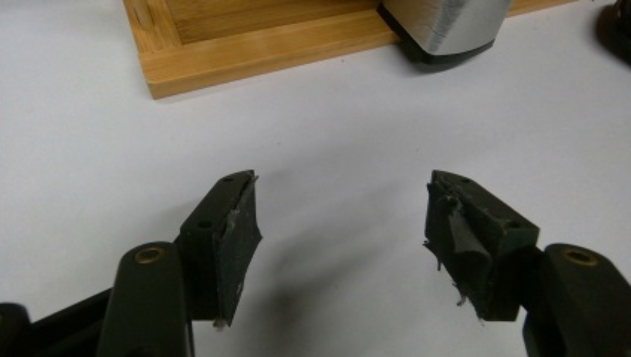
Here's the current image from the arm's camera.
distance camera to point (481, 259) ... 2.9 in
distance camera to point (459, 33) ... 6.2 in
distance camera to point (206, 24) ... 6.7 in
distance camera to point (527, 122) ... 6.9 in
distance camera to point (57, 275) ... 4.4 in
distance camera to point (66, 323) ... 2.4 in
